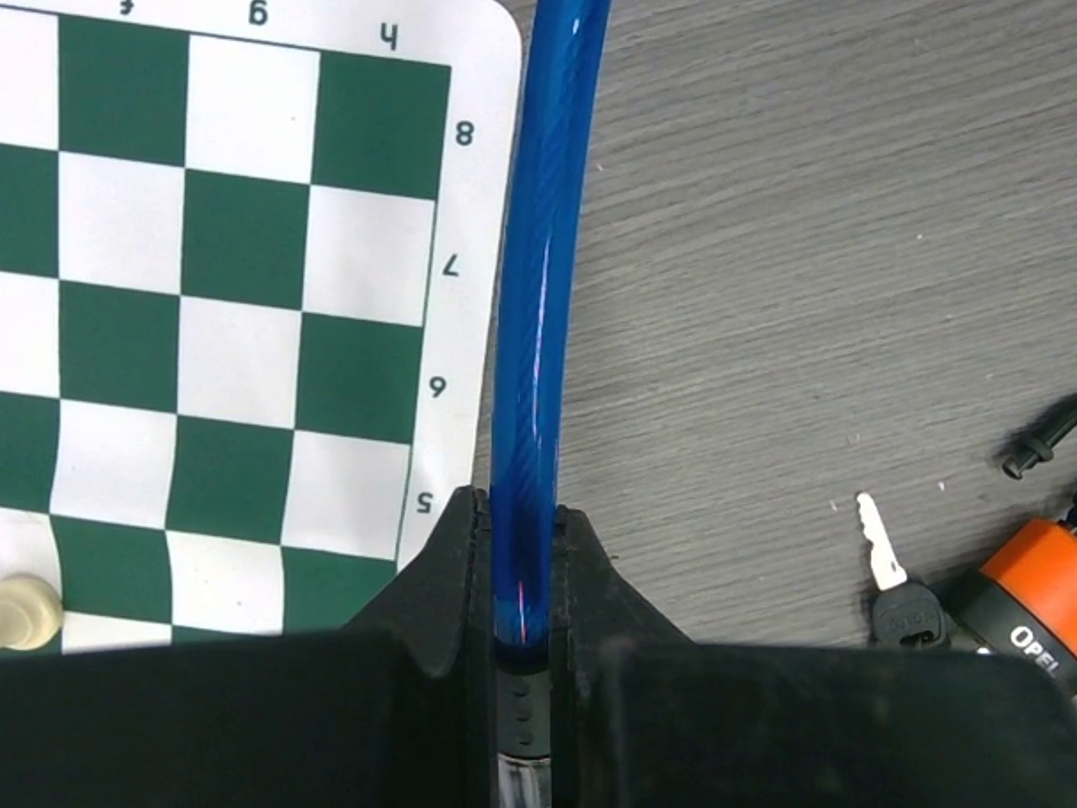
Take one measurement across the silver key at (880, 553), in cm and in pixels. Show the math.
True span: about 3.1 cm
Opposite edges: (857, 500), (894, 586)
Apparent span = sqrt((894 - 857)^2 + (586 - 500)^2) = 94 px
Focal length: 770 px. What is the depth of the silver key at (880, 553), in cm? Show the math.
Distance = focal length * true span / apparent span = 770 * 3.1 / 94 = 25.4 cm
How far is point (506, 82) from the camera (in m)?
0.216
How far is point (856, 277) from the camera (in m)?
0.229
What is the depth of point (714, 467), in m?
0.243
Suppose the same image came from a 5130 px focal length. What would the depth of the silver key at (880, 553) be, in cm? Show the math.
Distance = focal length * true span / apparent span = 5130 * 3.1 / 94 = 169.2 cm
